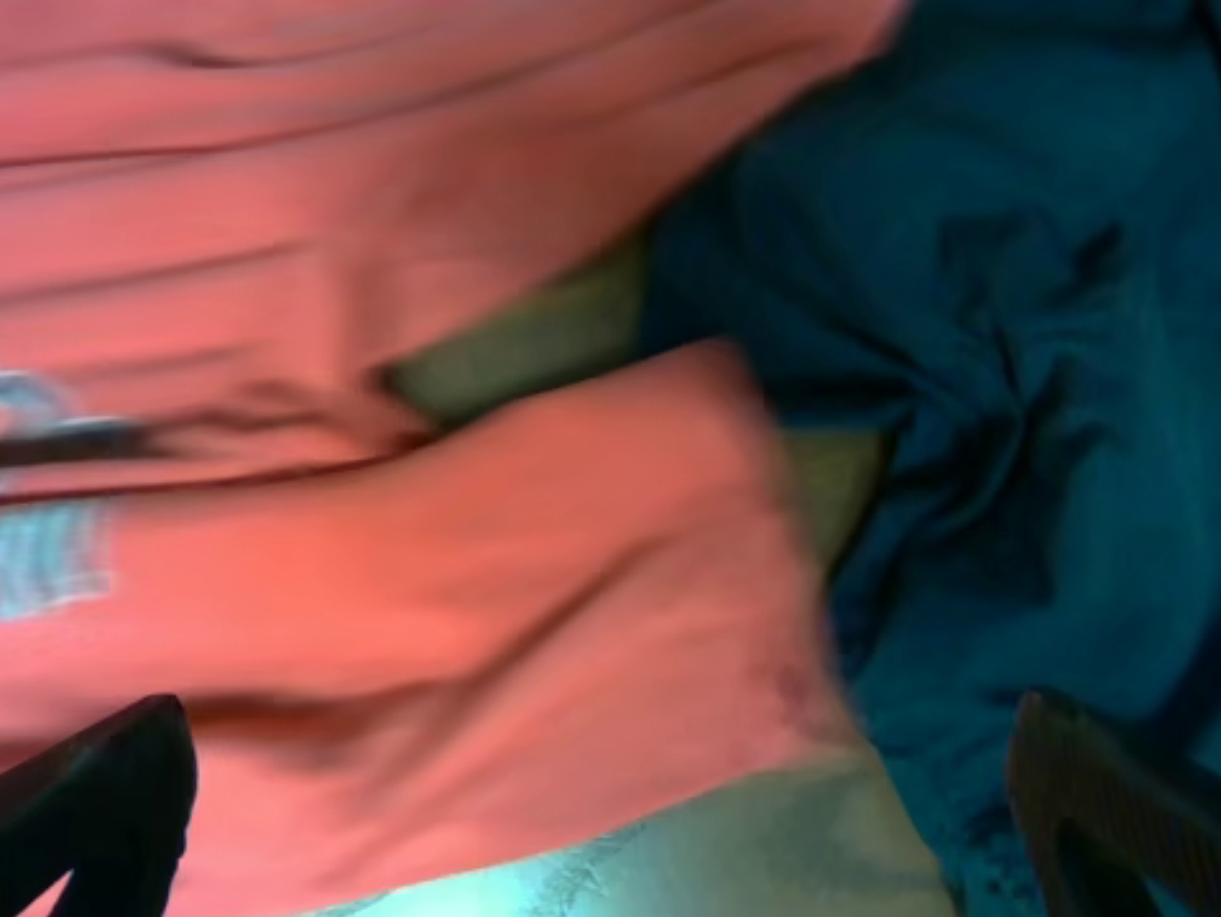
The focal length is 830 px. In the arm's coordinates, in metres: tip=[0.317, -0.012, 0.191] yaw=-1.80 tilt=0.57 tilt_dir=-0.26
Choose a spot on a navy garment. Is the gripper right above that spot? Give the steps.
Navy garment: pixel (1112, 333)
Going straight down, the gripper lands at: (582, 636)
Gap right in the image ≈ 0.173 m
Gap up in the image ≈ 0.101 m
Image right, in the arm's axes = (cos(yaw), sin(yaw)) = (cos(-1.80), sin(-1.80)) = (-0.227, -0.974)
Image up, in the arm's axes = (-sin(yaw), cos(yaw)) = (0.974, -0.227)
Move = gap right × image right + gap up × image up = 0.173 × (-0.227, -0.974) + 0.101 × (0.974, -0.227) = (0.059, -0.191) m
Target = tip + move = (0.317, -0.012) + (0.059, -0.191) = (0.376, -0.203) m
Length of the move = √(0.059² + (-0.191)²) = 0.200 m
Lined up (within 0.02 m)? 0.200 ≥ 0.02, so no
